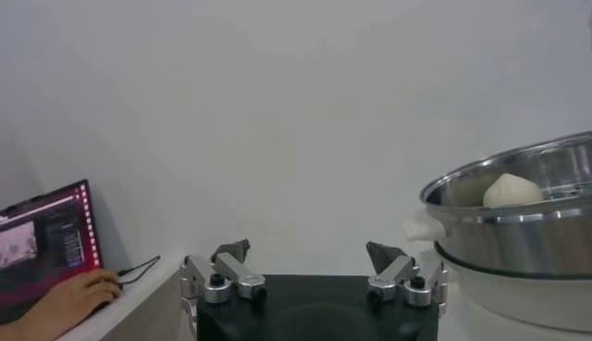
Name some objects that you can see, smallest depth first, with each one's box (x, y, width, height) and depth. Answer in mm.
- metal steamer pot: [421, 132, 171, 200]; 285 mm
- white steamed bun: [483, 173, 61, 35]; 435 mm
- laptop: [0, 180, 103, 143]; 715 mm

